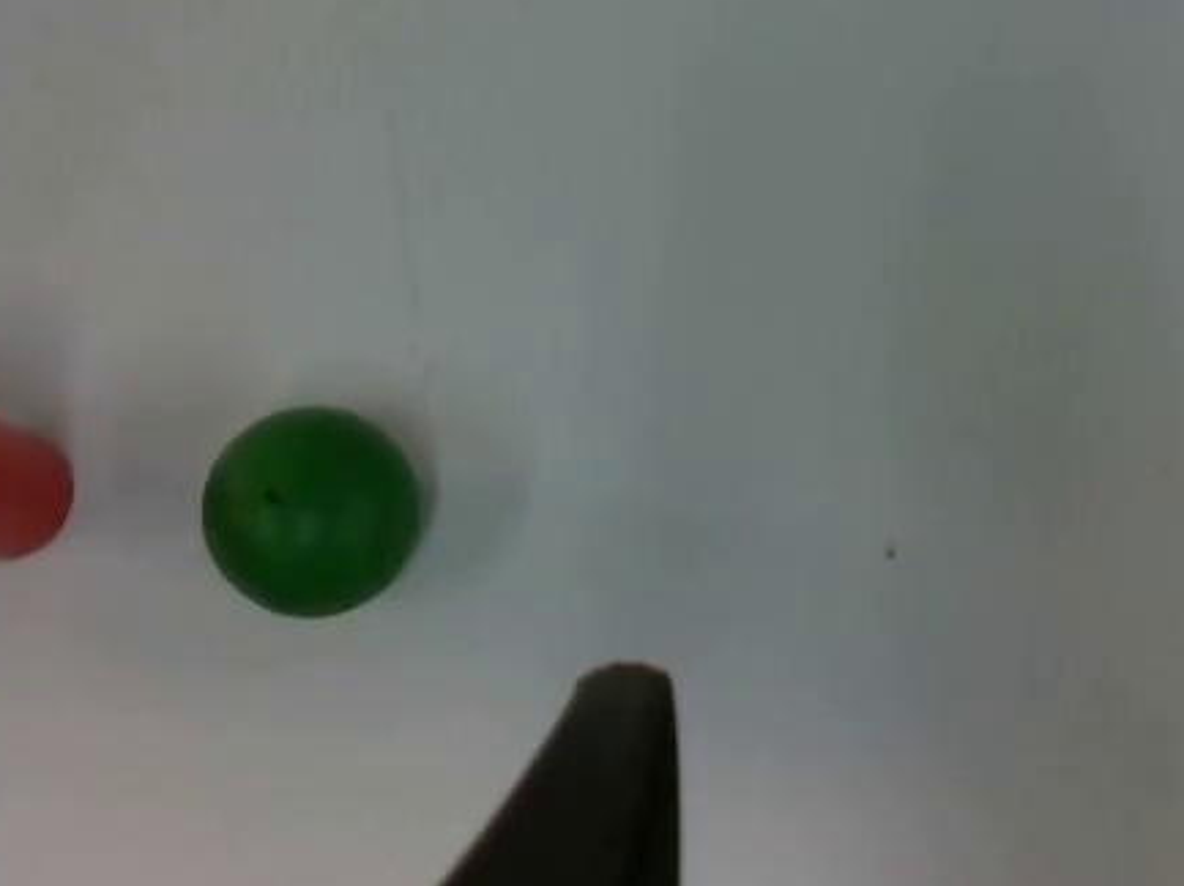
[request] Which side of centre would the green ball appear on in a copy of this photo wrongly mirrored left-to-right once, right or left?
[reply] right
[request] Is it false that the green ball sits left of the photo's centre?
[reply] no
